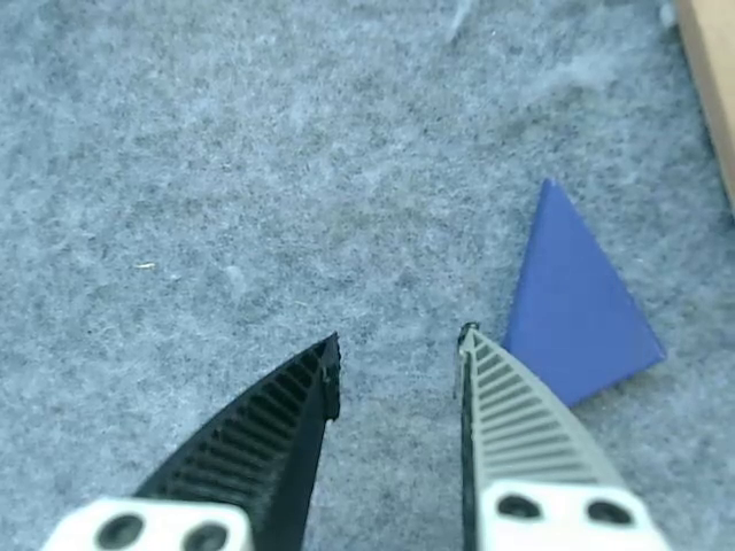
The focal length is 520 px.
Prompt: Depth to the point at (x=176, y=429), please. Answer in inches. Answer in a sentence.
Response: The point at (x=176, y=429) lies at roughly 5.8 inches from the camera.

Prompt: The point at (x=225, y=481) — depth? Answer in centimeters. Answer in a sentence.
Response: In camera coordinates, the point at (x=225, y=481) has a depth of 8.1 centimeters.

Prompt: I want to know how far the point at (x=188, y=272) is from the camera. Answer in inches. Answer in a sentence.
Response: The point at (x=188, y=272) appears at a camera distance of 5.4 inches.

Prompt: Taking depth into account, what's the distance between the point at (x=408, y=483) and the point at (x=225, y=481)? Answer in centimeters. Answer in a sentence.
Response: The segment joining the point at (x=408, y=483) and the point at (x=225, y=481) has a length of 7.2 centimeters.

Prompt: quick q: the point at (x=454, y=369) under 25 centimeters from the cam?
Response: yes

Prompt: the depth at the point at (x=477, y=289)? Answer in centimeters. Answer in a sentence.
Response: Looking through the camera, the point at (x=477, y=289) is about 12.7 centimeters away.

